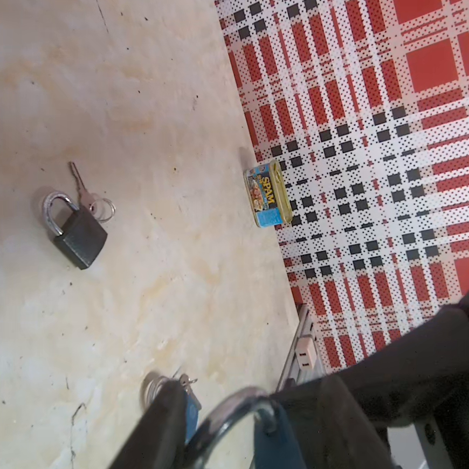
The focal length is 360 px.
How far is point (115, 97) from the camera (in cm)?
33.5
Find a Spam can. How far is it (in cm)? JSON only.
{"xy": [264, 181], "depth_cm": 59.0}
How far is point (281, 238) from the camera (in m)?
0.77
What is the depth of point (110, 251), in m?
0.29
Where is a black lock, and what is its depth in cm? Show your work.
Pixel: (81, 238)
Endpoints: (44, 200), (97, 254)
Size in pixels = √((97 - 44)² + (254 - 200)²) = 76 px
Actual size ≈ 4.9 cm
Distance = focal length · actual size / size in pixels = 360 · 4.9 / 76 = 23.2 cm
